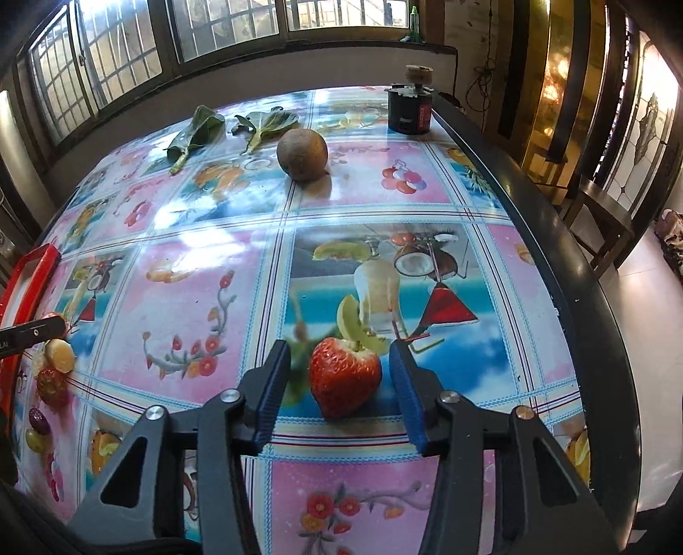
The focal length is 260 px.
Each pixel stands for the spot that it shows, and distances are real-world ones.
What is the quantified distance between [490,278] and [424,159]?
152 mm

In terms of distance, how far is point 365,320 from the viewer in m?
0.138

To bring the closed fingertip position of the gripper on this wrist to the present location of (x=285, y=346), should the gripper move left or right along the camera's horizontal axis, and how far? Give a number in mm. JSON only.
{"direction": "left", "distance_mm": 24}

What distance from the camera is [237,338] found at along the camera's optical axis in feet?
0.448

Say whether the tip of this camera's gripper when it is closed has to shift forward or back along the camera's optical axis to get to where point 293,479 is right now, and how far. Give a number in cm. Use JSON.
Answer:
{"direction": "back", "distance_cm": 3.8}

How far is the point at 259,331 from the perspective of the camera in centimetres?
13.8

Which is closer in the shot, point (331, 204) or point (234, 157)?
point (331, 204)

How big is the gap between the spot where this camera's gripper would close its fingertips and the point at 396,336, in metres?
0.030

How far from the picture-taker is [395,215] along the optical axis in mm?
185

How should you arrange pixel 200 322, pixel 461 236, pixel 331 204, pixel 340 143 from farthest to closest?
pixel 340 143, pixel 331 204, pixel 461 236, pixel 200 322

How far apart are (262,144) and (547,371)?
35.4 centimetres

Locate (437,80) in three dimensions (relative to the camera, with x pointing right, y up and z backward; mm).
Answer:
(457, 925, -882)

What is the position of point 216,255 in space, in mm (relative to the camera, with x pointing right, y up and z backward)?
(-89, 19, -176)

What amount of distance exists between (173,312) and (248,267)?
61 millimetres

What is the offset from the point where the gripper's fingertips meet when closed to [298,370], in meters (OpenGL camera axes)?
(-0.021, -0.007, 0.005)

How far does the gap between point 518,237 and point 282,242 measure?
0.177 m

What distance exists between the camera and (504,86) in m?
0.786

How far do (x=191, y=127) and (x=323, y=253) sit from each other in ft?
1.283

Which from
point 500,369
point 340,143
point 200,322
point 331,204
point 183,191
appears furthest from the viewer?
point 340,143

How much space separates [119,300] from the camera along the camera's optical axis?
0.521ft

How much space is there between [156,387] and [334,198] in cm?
18.6

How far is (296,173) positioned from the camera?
0.696ft

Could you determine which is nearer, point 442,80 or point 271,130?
point 271,130

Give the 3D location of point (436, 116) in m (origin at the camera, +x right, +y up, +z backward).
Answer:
(0.145, 0.244, -0.314)

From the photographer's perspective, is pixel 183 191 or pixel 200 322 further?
pixel 183 191

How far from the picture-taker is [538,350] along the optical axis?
0.114 metres

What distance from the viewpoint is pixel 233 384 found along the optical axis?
12.1cm
